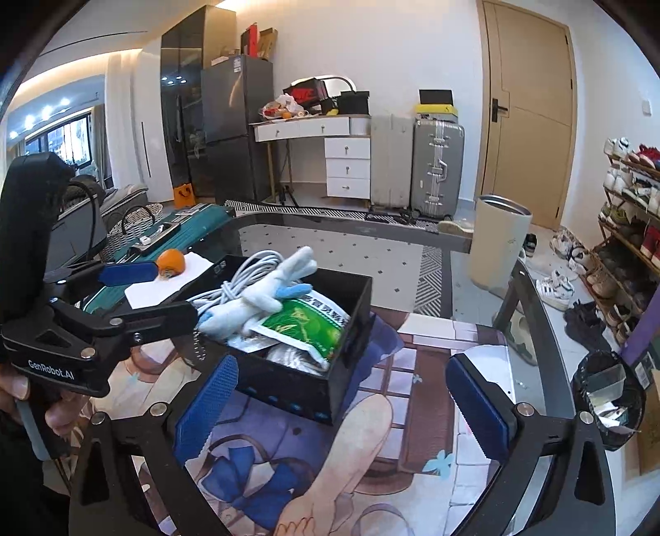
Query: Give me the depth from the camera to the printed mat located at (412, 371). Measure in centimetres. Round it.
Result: 23 centimetres from the camera.
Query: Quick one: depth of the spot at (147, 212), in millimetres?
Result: Looks like 775 millimetres.
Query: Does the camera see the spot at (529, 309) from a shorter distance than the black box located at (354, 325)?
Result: no
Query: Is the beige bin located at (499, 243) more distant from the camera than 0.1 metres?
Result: yes
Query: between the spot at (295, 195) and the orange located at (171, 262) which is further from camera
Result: The spot at (295, 195), I'd say.
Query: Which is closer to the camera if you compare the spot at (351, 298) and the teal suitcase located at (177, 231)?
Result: The spot at (351, 298), it seems.
